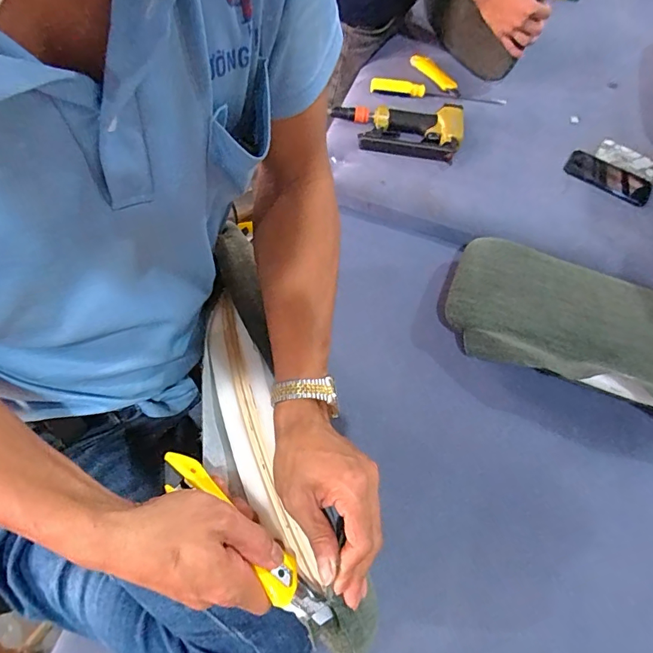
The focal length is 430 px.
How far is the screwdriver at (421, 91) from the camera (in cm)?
94.5
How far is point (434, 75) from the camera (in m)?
0.96
